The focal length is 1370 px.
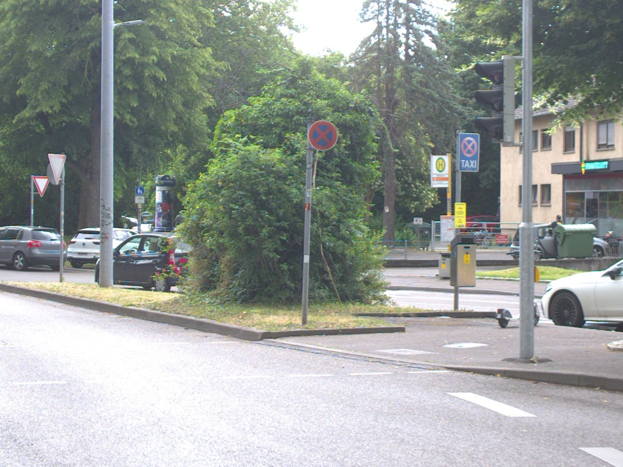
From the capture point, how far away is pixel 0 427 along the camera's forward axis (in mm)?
10130

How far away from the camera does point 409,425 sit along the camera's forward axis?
34.6 ft

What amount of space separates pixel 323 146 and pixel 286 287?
155 inches

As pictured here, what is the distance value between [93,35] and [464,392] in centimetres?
4054

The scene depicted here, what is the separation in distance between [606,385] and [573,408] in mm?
1205

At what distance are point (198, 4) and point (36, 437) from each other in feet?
148

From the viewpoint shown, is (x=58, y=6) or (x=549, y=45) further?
(x=58, y=6)

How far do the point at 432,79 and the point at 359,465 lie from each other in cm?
5079

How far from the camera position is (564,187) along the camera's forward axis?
6769 centimetres

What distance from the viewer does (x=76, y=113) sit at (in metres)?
56.0

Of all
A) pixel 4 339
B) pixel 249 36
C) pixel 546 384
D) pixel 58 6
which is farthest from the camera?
pixel 249 36

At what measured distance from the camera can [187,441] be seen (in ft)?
31.6

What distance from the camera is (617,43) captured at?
51.9ft

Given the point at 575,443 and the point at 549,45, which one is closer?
the point at 575,443

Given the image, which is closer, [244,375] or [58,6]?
[244,375]

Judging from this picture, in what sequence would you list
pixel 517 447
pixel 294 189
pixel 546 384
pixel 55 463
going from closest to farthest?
pixel 55 463 → pixel 517 447 → pixel 546 384 → pixel 294 189

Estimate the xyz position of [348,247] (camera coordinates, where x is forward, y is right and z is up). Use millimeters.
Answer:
(22485, 598, -232)

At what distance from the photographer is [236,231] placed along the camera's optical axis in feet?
72.7

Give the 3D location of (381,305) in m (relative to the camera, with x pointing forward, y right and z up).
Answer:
(24.24, 1.24, -1.26)

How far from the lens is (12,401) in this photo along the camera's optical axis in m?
11.7

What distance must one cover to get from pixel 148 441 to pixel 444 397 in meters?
3.79

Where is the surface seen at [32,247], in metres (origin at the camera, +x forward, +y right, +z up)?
(45.50, -9.28, -0.47)

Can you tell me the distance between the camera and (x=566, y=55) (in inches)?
660
